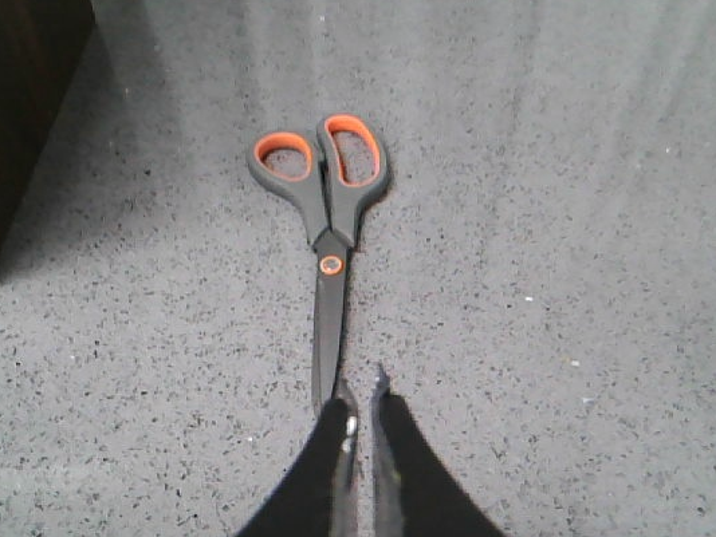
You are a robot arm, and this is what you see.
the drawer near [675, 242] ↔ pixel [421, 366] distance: Drawer not visible.
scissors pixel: [325, 214]
